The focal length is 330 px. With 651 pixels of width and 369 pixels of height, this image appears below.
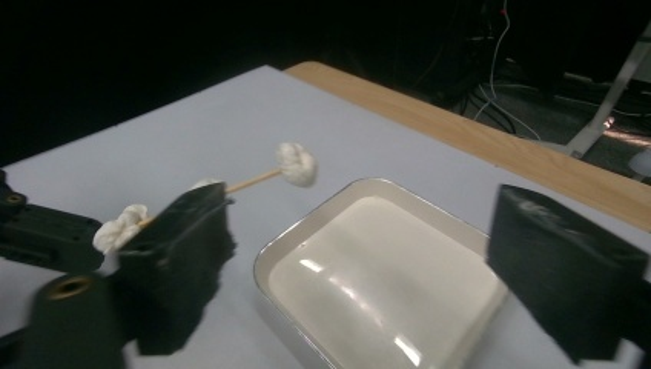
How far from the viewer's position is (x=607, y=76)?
1.507 metres

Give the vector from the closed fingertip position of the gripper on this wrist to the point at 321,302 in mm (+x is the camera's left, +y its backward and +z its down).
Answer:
(11, -127, 78)

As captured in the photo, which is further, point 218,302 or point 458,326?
point 218,302

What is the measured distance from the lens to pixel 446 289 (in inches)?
9.48

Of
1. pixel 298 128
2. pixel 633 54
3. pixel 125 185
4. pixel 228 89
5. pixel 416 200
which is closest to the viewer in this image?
pixel 416 200

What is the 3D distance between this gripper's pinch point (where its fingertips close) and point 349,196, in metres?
0.193

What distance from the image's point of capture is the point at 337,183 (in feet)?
1.101

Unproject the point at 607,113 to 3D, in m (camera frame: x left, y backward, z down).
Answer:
(-1.168, -1.370, -0.294)

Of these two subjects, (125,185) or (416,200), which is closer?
(416,200)

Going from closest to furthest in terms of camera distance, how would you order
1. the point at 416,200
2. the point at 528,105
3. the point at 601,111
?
the point at 416,200
the point at 601,111
the point at 528,105

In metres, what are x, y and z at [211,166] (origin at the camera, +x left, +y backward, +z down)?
(0.125, -0.367, -0.019)

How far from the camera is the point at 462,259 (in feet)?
0.847

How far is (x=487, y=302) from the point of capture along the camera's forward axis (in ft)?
0.758

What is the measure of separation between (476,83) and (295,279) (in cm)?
177.2

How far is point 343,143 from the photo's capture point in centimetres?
38.6

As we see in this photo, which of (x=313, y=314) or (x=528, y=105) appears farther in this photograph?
(x=528, y=105)

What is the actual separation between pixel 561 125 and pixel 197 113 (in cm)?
166.0

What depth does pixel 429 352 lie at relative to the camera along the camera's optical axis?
20.9 centimetres

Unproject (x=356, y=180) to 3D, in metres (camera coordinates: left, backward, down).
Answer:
(-0.029, -0.308, -0.003)

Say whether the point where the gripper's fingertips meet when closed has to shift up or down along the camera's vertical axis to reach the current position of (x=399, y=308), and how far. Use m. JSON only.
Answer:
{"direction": "down", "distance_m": 0.080}

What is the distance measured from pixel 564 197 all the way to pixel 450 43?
128.3 centimetres

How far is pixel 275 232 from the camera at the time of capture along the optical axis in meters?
0.292

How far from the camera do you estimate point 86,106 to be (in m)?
0.511

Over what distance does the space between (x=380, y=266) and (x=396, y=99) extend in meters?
0.314

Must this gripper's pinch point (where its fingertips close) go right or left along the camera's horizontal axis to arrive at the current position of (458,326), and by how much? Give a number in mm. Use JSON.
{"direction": "right", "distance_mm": 80}

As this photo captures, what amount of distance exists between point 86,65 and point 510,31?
5.803ft

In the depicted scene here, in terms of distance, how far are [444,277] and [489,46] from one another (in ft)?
5.605
